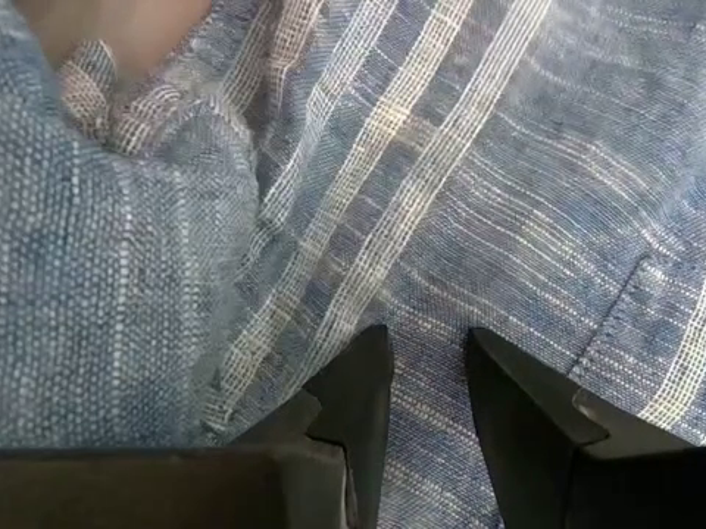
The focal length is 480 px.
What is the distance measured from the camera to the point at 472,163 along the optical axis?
0.340ft

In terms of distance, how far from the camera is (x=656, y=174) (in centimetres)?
10.2

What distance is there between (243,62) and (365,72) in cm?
2.6

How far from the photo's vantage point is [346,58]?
0.10 m

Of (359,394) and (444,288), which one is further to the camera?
(444,288)

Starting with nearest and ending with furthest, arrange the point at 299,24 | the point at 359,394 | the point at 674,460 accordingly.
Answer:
the point at 674,460, the point at 359,394, the point at 299,24

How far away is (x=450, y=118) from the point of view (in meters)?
0.11

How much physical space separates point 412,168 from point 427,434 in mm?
57

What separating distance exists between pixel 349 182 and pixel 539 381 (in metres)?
0.06

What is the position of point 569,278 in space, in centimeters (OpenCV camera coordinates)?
(4.7, 0.3, 10.0)

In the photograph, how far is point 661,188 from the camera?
101mm

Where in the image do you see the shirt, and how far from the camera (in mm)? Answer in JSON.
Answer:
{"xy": [421, 279], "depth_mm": 103}

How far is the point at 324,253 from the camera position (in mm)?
103

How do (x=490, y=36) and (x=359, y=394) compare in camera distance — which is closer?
(x=359, y=394)

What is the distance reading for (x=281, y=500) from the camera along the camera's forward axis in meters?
0.04

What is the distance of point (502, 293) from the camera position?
10.1 cm

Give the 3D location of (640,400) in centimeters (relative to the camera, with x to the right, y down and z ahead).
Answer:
(6.3, 3.0, 9.9)
